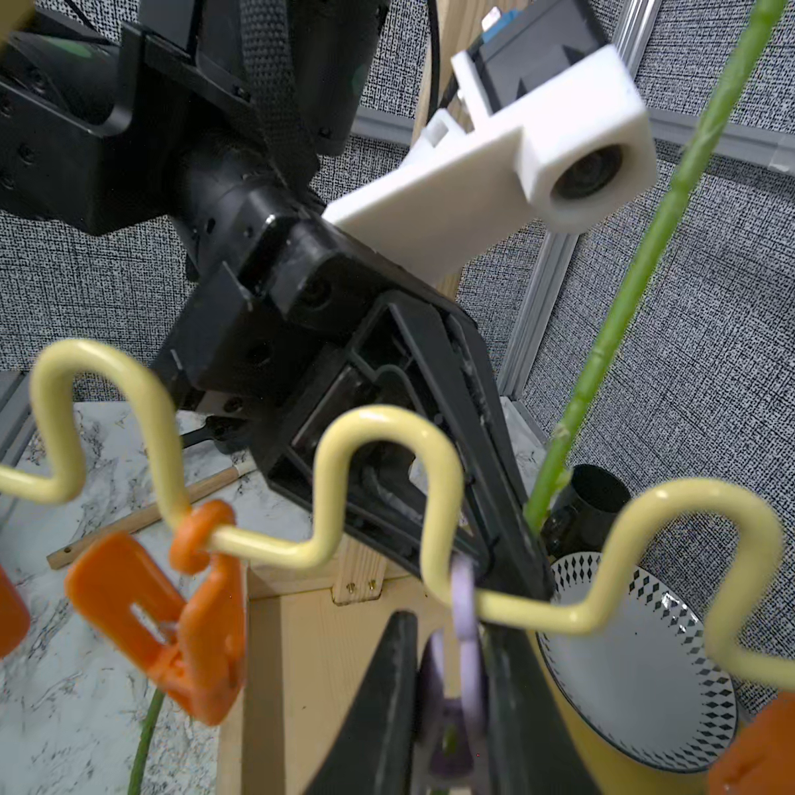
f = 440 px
In the gripper frame, the vertical correction needed to align with the smooth green stem at (x=144, y=743) is 288 millimeters down.
Relative to the end effector, the smooth green stem at (x=144, y=743) falls on the left.
The forward distance from the fingertips along the approach axis to the smooth green stem at (x=144, y=743) is 124 millimeters.
